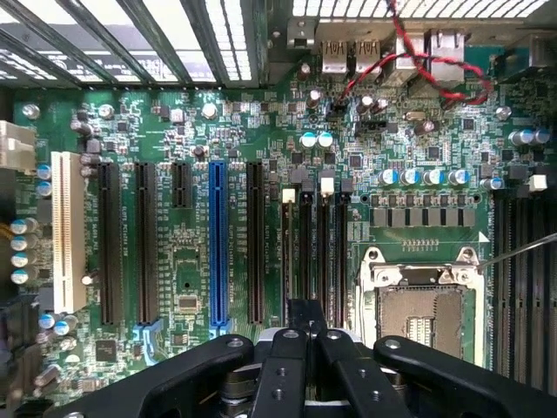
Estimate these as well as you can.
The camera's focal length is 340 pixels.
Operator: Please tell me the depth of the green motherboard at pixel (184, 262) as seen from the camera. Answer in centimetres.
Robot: 19.7 cm
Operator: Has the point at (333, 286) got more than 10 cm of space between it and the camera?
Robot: yes
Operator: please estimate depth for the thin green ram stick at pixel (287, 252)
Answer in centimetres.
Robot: 19.6 cm
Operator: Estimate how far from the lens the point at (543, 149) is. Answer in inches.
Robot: 7.9 in
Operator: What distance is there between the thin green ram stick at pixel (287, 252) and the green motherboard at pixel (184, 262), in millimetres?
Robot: 60 mm
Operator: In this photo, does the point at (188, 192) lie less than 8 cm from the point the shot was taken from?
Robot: no
